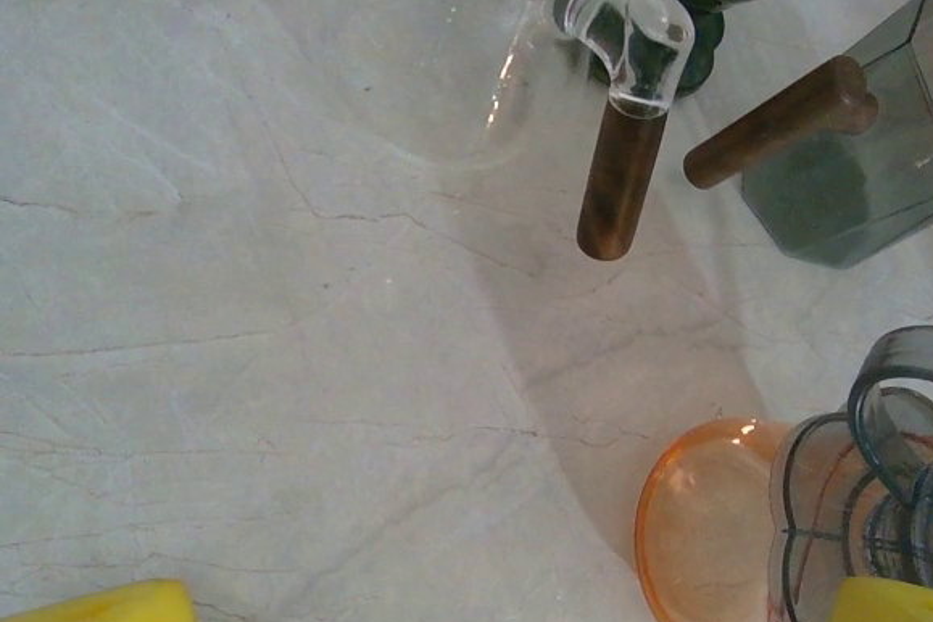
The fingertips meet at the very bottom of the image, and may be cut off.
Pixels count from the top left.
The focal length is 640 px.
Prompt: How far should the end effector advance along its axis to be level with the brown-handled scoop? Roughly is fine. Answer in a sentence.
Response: In the gripper's forward direction, the gap from the tips to the brown-handled scoop measures 6 inches.

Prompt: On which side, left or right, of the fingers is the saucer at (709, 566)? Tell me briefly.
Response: The saucer lies to the gripper's right.

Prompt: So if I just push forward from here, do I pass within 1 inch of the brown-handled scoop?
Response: no

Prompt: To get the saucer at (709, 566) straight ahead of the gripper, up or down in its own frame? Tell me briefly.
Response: It's down in the gripper's frame.

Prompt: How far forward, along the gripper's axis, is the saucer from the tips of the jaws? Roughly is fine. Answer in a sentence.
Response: The axial distance from the jaws to the saucer is 5 inches.

